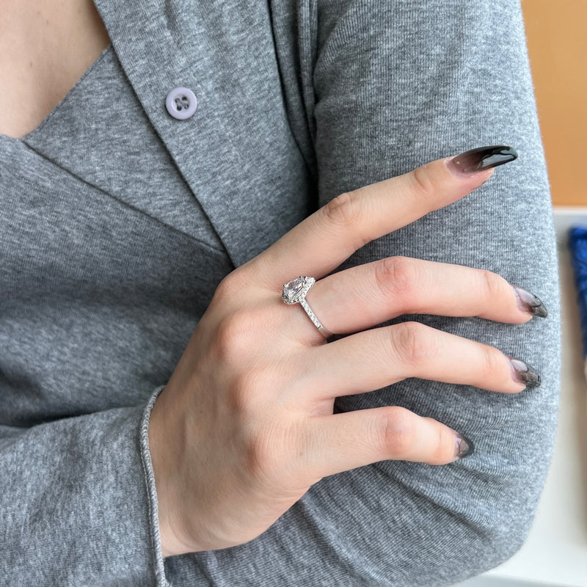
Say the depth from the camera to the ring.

23.3 cm.

